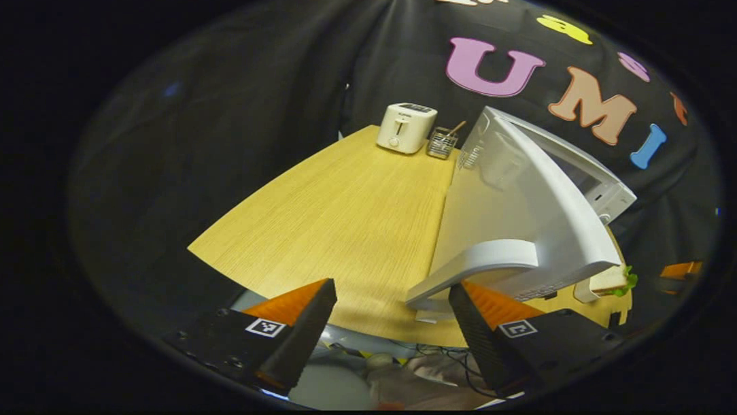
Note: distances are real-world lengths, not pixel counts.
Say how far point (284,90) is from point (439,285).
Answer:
61.5 cm.
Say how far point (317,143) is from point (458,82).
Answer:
57.8 cm.
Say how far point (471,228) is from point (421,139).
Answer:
42.5 cm.
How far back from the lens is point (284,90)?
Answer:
48.3 cm.
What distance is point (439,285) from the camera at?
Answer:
14.6 cm.
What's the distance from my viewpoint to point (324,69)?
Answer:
55.0 cm.
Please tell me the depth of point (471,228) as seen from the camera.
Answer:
22.9 cm.
